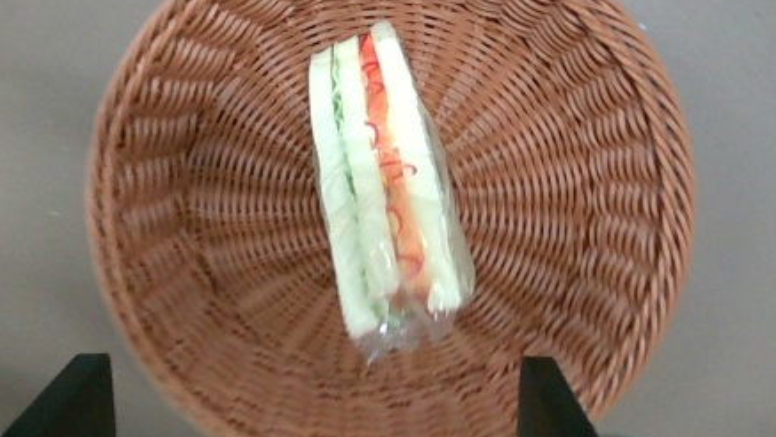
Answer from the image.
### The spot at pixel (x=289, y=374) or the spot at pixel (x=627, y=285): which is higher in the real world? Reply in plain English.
It's the spot at pixel (x=627, y=285).

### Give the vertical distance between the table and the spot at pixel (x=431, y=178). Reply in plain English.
Its height is 98 mm.

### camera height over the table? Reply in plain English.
It's 380 mm up.

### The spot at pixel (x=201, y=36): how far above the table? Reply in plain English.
It's 41 mm up.

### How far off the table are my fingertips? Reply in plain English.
The drop is 226 mm.

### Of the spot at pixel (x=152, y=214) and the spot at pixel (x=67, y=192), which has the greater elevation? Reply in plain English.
The spot at pixel (x=152, y=214) is higher.

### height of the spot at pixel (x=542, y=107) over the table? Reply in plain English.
Its height is 16 mm.

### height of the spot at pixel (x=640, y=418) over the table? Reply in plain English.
It's 0 mm up.

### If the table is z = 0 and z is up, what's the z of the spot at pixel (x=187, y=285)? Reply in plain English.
It's 21 mm up.

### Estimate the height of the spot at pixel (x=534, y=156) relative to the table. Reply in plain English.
Its height is 19 mm.

